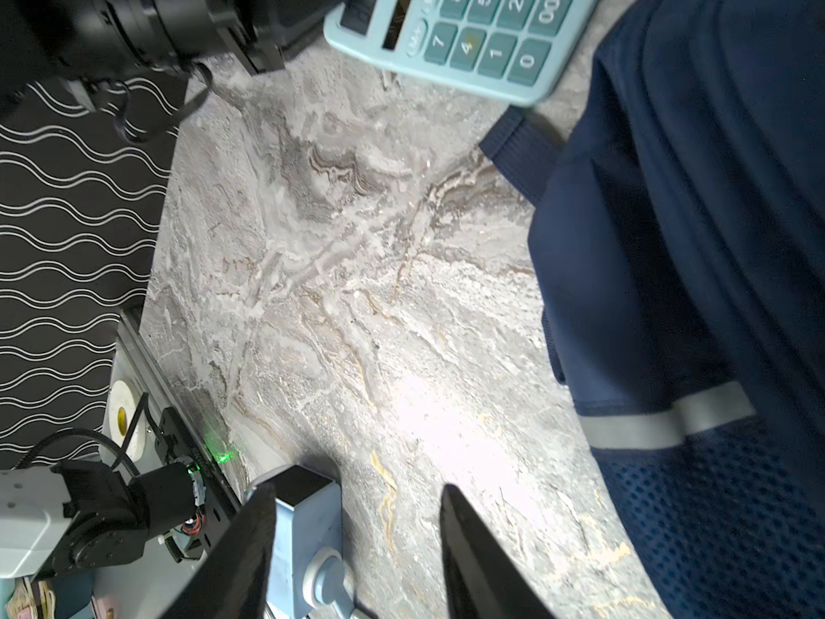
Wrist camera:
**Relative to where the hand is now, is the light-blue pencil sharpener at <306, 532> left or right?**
Left

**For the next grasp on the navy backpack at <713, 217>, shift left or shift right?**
Right

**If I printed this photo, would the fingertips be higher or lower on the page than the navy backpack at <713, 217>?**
Lower

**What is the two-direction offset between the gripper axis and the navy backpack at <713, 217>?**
4.2 inches to the right, 2.5 inches up

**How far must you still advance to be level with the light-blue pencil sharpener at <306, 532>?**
3.7 inches

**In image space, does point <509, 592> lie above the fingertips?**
No

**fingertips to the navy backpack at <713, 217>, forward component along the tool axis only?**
1.8 inches

